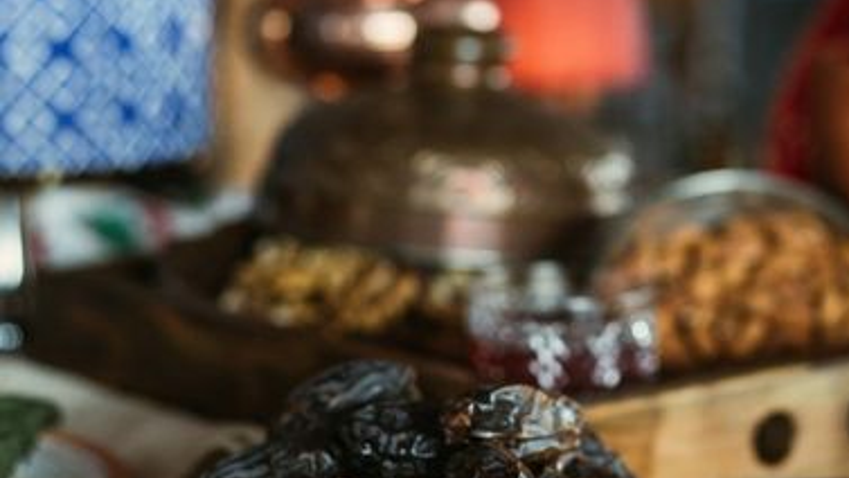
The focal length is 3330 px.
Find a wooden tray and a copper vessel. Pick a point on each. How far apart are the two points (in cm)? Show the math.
Wooden tray: pixel (669, 427), depth ≈ 119.8 cm
Copper vessel: pixel (449, 167), depth ≈ 134.1 cm
Difference in the image plane ≈ 13.0 cm
Depth difference = 134.1 - 119.8 = 14.3 cm
Straight-line distance = √(difference in the image plane² + depth difference²) = √(13.0² + 14.3²) = 19.3 cm
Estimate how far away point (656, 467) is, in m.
1.197
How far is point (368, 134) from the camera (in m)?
1.361
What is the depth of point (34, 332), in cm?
143.8
